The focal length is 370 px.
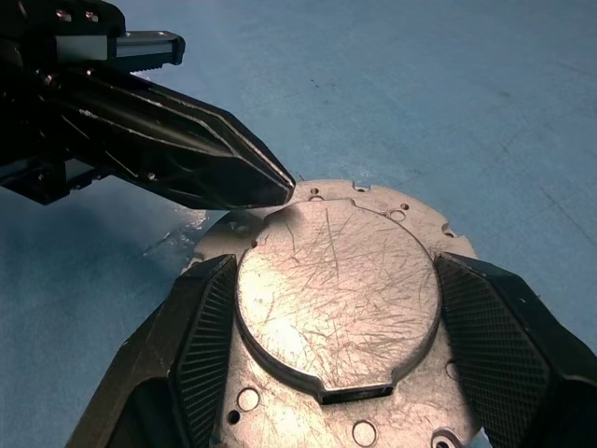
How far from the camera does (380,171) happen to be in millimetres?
187

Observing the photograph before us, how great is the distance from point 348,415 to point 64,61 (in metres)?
0.12

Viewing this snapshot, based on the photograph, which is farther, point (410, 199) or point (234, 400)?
point (410, 199)

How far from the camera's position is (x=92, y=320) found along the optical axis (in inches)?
5.40

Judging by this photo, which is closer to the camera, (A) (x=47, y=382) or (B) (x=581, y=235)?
(A) (x=47, y=382)

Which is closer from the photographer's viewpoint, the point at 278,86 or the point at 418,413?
the point at 418,413

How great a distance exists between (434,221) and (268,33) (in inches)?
8.92

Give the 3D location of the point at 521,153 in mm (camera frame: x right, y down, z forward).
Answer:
(122, -38, 195)

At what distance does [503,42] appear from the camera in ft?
0.87

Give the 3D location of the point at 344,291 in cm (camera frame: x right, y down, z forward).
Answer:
(1.3, 1.7, 9.5)

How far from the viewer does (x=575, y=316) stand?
5.40 inches

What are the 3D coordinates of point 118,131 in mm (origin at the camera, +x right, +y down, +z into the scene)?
(-47, -25, 100)

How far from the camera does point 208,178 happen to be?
0.10 m

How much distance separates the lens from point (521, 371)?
65 millimetres

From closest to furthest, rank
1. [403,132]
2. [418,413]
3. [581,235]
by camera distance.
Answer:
1. [418,413]
2. [581,235]
3. [403,132]

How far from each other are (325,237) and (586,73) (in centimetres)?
25.0

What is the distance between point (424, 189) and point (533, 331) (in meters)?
0.12

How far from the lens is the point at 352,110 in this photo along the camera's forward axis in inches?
8.58

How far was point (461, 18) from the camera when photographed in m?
0.29

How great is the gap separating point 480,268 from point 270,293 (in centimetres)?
5.1

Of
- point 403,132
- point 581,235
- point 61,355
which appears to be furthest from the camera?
point 403,132

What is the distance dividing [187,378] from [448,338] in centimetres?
6.4

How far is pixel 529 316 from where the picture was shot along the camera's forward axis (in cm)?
6.8
